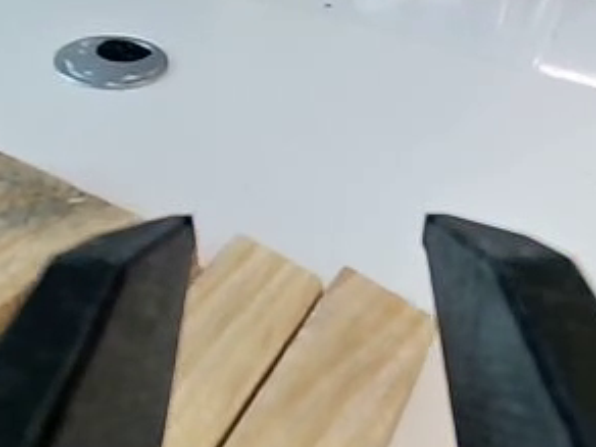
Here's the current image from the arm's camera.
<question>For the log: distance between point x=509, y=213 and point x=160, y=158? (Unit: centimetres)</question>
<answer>roughly 15.4 cm</answer>
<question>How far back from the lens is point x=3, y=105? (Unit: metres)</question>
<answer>I'd estimate 0.286 m.</answer>
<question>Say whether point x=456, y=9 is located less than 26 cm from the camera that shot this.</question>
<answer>no</answer>
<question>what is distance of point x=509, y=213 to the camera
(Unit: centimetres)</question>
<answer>Maybe 27.0 cm.</answer>
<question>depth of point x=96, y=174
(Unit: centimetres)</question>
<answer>25.6 cm.</answer>
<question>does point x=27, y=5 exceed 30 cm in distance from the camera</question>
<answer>yes</answer>
